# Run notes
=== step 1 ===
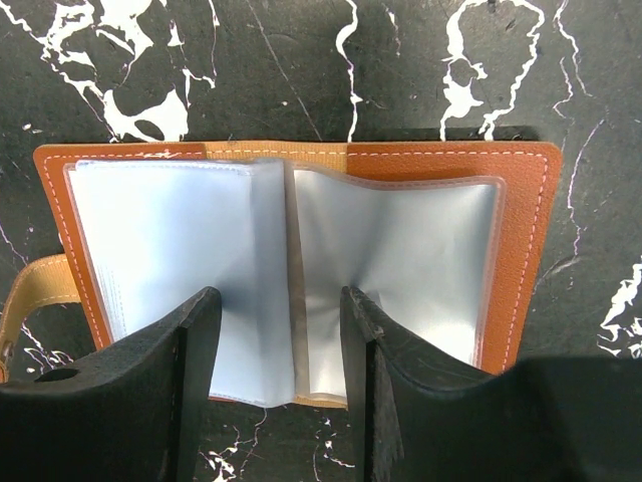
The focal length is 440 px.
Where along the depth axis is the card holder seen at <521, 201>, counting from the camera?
Approx. 12.9 cm
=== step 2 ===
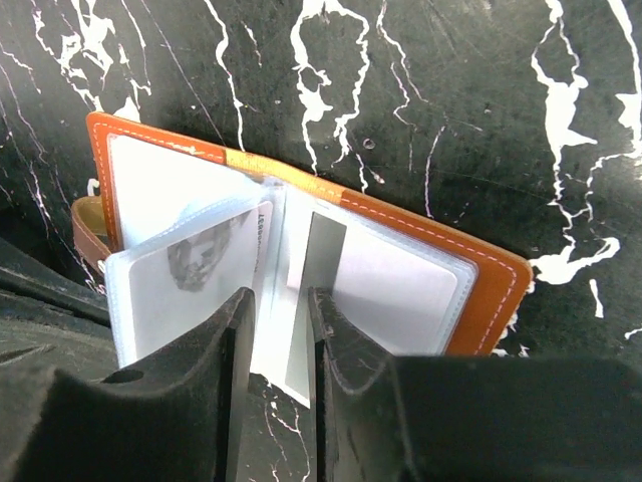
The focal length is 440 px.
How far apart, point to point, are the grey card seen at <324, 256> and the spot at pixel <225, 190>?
Approx. 4.0 cm
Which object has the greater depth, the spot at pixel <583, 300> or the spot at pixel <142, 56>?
The spot at pixel <142, 56>
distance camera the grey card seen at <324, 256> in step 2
Approx. 14.2 cm
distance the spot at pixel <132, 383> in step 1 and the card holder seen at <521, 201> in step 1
Approx. 11.3 cm
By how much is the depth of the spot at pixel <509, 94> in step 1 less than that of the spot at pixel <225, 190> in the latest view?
2.4 cm
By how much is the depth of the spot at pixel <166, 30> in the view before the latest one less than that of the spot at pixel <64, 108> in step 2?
6.9 cm
